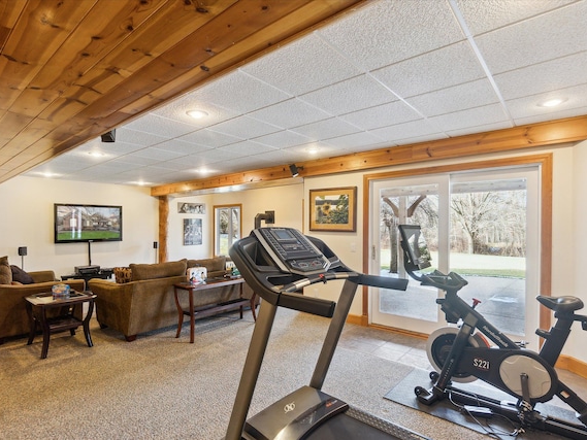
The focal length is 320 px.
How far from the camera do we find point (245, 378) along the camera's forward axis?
149cm

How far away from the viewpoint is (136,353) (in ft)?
11.2

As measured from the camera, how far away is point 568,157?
3.25m

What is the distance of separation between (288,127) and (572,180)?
2844 millimetres

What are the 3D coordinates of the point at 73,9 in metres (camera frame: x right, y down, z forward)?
(-0.82, -0.79, 1.14)

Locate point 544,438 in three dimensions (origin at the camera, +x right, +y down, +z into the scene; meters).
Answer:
(1.66, 1.45, 2.18)

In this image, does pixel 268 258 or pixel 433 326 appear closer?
pixel 268 258

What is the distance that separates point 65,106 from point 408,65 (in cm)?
229

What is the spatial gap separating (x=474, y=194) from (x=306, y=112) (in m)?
2.52

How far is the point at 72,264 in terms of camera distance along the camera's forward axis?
21.9 feet

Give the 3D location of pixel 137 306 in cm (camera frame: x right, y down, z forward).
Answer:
(-189, 105, 374)

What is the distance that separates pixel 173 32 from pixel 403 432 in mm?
2390

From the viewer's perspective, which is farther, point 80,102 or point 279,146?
point 279,146

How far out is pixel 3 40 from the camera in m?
1.31

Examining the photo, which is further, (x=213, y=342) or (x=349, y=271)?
(x=213, y=342)

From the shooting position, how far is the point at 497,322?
12.5 ft

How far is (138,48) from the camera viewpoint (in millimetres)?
1412

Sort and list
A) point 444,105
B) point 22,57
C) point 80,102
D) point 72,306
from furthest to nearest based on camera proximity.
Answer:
point 72,306
point 444,105
point 80,102
point 22,57

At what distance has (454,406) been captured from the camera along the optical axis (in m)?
2.58

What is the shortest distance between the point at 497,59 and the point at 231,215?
791 centimetres

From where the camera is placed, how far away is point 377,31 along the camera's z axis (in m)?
1.71

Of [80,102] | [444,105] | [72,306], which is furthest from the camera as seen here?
[72,306]

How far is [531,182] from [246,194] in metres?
6.52
